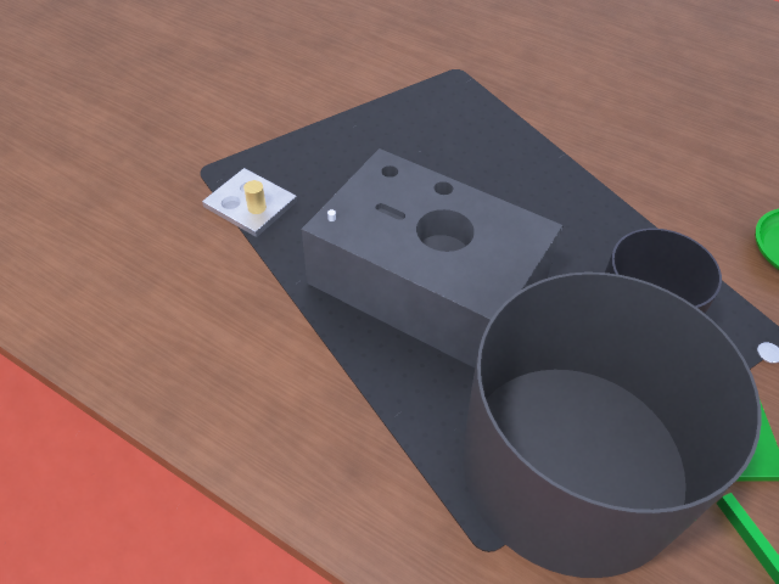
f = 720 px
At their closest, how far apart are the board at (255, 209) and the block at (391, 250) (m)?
0.08 m
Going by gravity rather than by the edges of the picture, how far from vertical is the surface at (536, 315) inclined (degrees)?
1 degree
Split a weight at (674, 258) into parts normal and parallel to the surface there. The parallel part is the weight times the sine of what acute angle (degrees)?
89 degrees
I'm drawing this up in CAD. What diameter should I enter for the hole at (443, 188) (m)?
0.02 m
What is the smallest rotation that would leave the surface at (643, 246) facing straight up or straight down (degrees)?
90 degrees
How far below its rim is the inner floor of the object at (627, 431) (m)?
0.13 m
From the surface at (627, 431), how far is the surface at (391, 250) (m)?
0.25 m
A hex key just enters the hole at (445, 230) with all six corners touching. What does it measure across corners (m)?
0.05 m
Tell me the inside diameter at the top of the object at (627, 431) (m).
0.18 m
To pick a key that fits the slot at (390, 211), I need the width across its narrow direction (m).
0.01 m
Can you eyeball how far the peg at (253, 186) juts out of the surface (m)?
0.03 m
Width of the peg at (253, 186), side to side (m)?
0.02 m
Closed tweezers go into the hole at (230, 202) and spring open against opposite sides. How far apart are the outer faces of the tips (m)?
0.02 m
